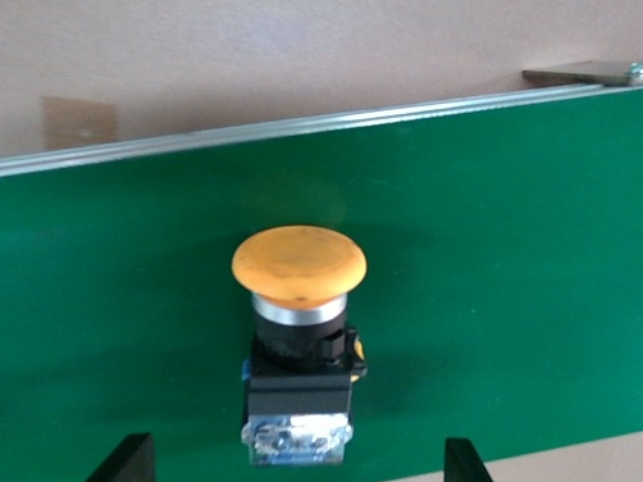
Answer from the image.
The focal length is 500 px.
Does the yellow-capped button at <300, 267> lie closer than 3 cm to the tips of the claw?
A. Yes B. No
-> B. No
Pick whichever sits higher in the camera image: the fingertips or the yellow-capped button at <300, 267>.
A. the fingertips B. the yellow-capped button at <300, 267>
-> B. the yellow-capped button at <300, 267>
